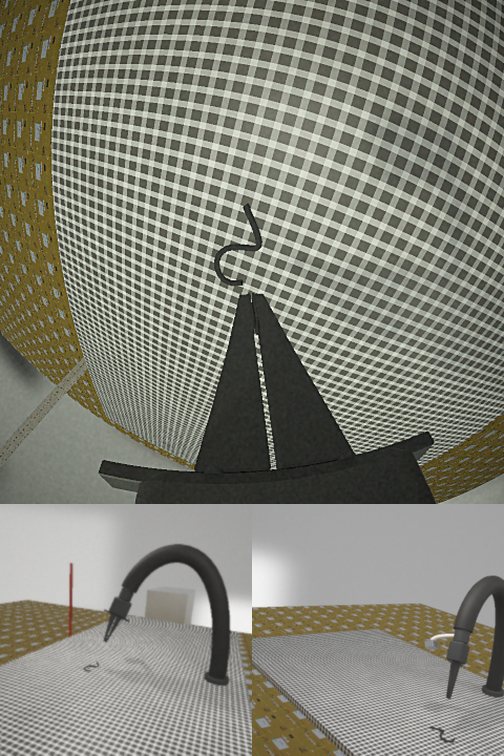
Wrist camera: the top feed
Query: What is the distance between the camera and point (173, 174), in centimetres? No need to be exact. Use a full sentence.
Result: The z-distance from the camera to point (173, 174) is 26 centimetres.
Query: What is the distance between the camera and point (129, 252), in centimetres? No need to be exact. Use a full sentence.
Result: The z-distance from the camera to point (129, 252) is 32 centimetres.
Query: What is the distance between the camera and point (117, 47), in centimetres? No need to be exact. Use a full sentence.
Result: The z-distance from the camera to point (117, 47) is 20 centimetres.
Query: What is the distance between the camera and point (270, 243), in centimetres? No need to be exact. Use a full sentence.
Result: The z-distance from the camera to point (270, 243) is 26 centimetres.
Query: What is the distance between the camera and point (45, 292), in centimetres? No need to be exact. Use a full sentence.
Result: The z-distance from the camera to point (45, 292) is 188 centimetres.
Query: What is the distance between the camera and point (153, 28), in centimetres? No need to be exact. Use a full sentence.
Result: The z-distance from the camera to point (153, 28) is 19 centimetres.
